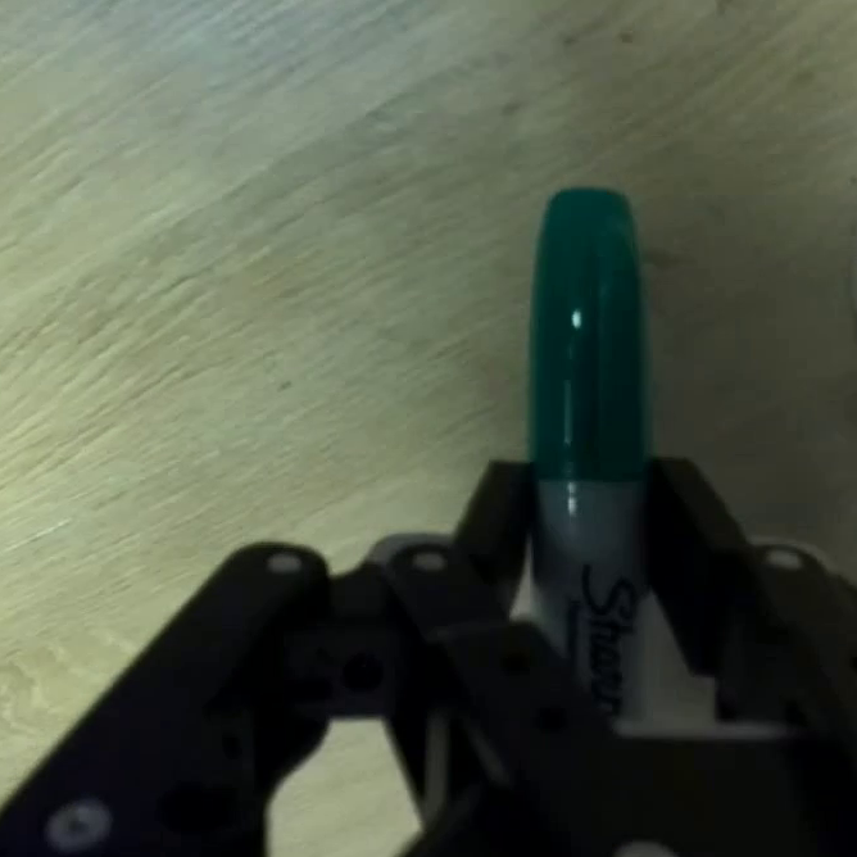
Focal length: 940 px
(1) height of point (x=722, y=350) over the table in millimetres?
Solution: 0 mm.
